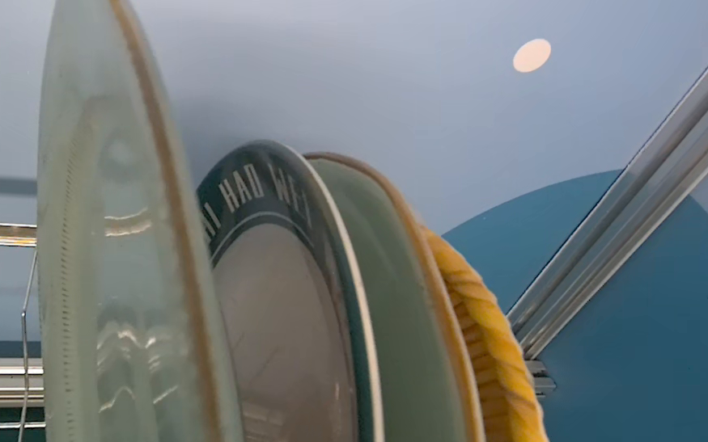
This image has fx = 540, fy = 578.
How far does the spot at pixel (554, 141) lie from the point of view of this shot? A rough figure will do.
around 0.50m
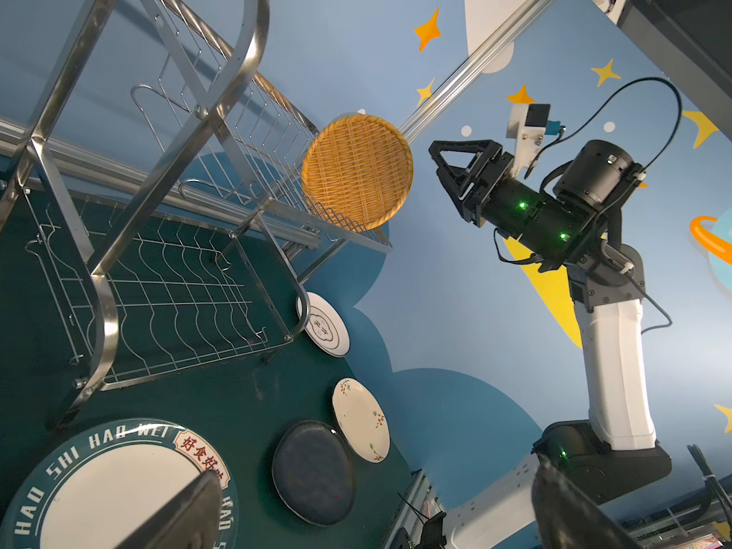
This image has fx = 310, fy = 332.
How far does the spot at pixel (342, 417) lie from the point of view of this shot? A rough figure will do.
around 0.66m
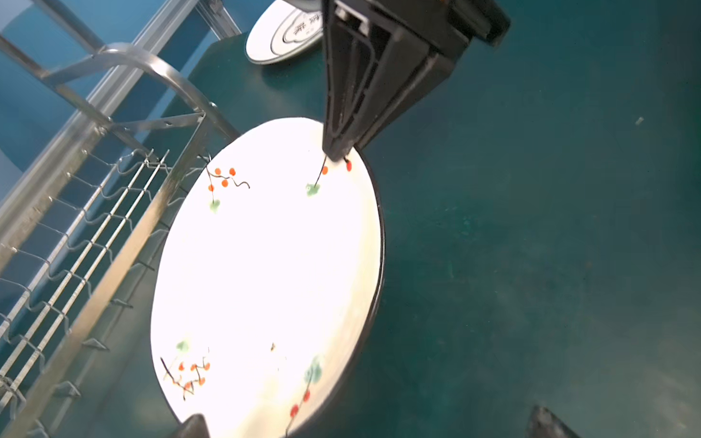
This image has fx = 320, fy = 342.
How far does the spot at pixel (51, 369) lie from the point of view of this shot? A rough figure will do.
around 0.21m
